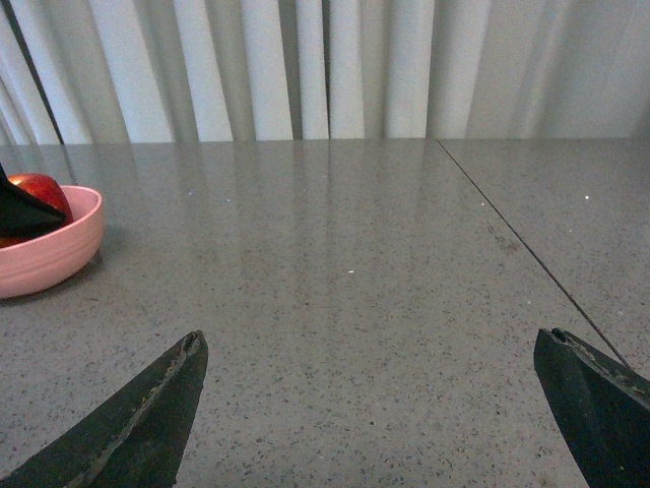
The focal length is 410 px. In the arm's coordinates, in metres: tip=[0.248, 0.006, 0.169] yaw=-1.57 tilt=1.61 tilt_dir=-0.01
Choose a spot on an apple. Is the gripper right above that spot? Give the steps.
Apple: pixel (41, 189)
Where the gripper would land: below the picture
Error right in the picture ≈ -0.247 m
Error up in the picture ≈ 0.241 m
Picture right, in the arm's axes = (cos(yaw), sin(yaw)) = (cos(-1.57), sin(-1.57)) = (0.001, -1.000)
Picture up, in the arm's axes = (-sin(yaw), cos(yaw)) = (1.000, 0.001)
Move = error right * picture right + error up * picture up = -0.247 * (0.001, -1.000) + 0.241 * (1.000, 0.001) = (0.241, 0.247) m
New position = tip + move = (0.248, 0.006) + (0.241, 0.247) = (0.489, 0.253) m
Length of the move = sqrt(0.241^2 + 0.247^2) = 0.345 m
Lined up (within 0.02 m)? 0.345 >= 0.02, so no
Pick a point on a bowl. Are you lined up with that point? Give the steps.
Bowl: pixel (46, 255)
Where the gripper would land: below the picture
Error right in the picture ≈ -0.215 m
Error up in the picture ≈ 0.180 m
Picture right, in the arm's axes = (cos(yaw), sin(yaw)) = (cos(-1.57), sin(-1.57)) = (0.001, -1.000)
Picture up, in the arm's axes = (-sin(yaw), cos(yaw)) = (1.000, 0.001)
Move = error right * picture right + error up * picture up = -0.215 * (0.001, -1.000) + 0.180 * (1.000, 0.001) = (0.180, 0.215) m
New position = tip + move = (0.248, 0.006) + (0.180, 0.215) = (0.428, 0.221) m
Length of the move = sqrt(0.180^2 + 0.215^2) = 0.280 m
Lined up (within 0.02 m)? 0.280 >= 0.02, so no
